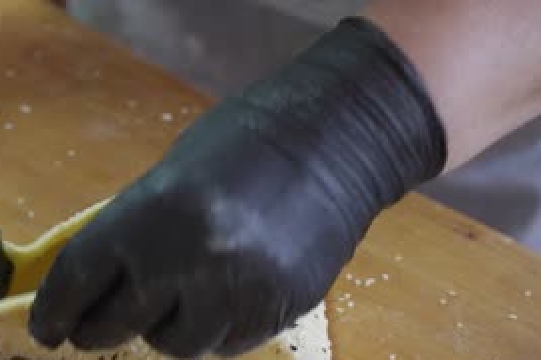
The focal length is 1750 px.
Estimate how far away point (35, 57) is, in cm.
97.2
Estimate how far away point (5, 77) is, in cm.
95.2
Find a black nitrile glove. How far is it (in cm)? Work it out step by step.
Pixel: (252, 208)
Endpoints: (47, 344), (417, 79)
Size in the image = sqrt((417 - 47)^2 + (344 - 79)^2) = 455 px
True size: about 17.4 cm
Depth = focal length * true size / size in the image = 1750 * 17.4 / 455 = 66.9 cm
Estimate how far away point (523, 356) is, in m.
0.78
